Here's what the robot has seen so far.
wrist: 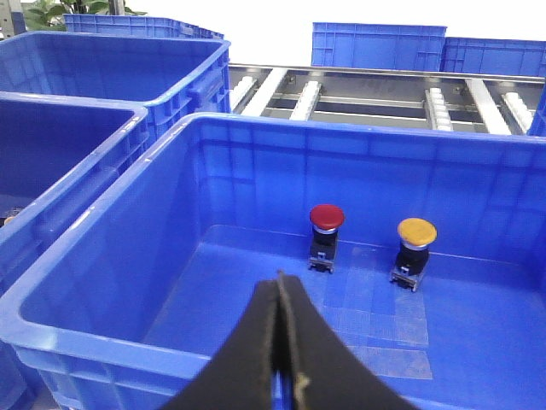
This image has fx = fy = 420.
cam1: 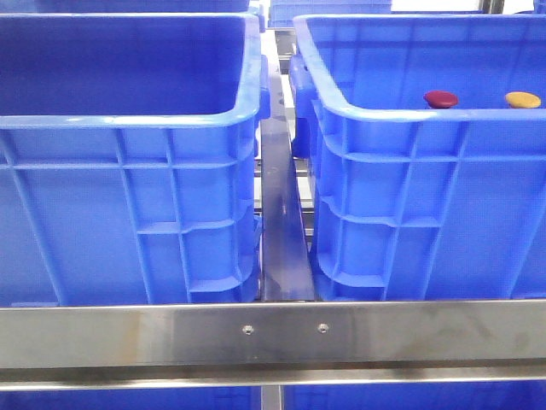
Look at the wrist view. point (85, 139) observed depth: 52.0 cm.
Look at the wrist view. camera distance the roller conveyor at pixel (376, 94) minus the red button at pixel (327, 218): 69.5 cm.
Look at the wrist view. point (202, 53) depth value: 75.3 cm.
